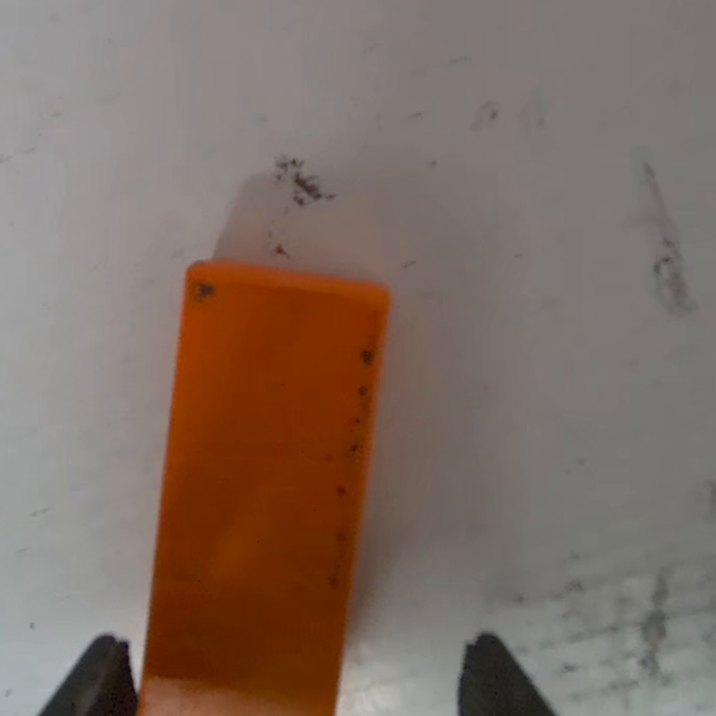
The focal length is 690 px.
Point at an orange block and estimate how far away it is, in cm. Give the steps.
Pixel: (276, 334)
Edges: (154, 575), (348, 599)
Size in pixels = √((348 - 154)² + (599 - 575)²) = 195 px
True size ≈ 2.9 cm
Depth = focal length · true size / size in pixels = 690 · 2.9 / 195 = 10.3 cm
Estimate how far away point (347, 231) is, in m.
0.11
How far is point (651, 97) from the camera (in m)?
0.10
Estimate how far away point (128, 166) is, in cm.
11.2
